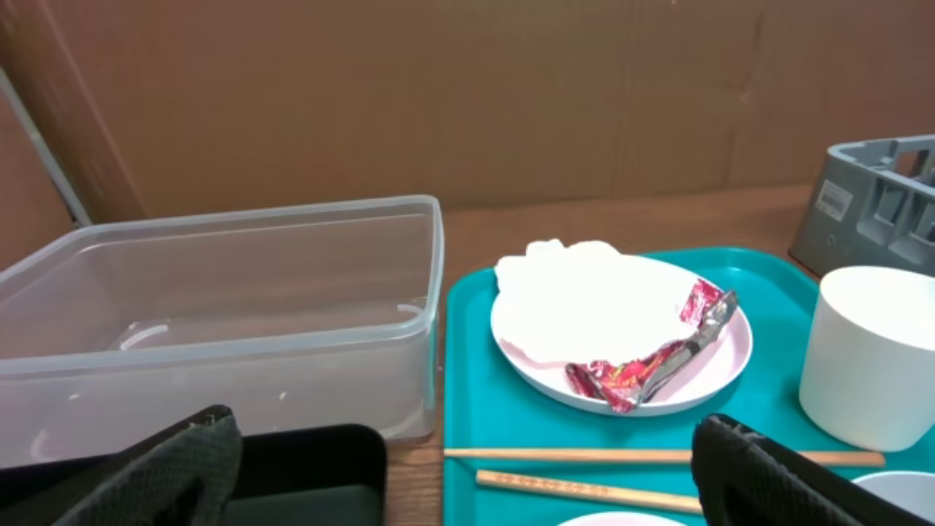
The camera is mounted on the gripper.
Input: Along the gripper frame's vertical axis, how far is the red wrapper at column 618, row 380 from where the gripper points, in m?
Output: down 0.124 meters
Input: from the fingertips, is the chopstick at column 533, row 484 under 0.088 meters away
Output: no
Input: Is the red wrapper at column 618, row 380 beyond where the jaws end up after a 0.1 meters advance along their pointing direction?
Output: yes
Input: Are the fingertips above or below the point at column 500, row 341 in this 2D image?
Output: below
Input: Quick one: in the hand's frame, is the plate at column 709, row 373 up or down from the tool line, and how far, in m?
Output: down 0.137 meters
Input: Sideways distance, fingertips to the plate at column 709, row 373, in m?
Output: right 0.165 meters
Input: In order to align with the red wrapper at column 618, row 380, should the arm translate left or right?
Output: right
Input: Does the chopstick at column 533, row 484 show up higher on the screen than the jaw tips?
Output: no
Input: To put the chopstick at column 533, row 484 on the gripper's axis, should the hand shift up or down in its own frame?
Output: down
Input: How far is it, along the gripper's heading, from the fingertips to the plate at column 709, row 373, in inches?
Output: approximately 7.4 inches
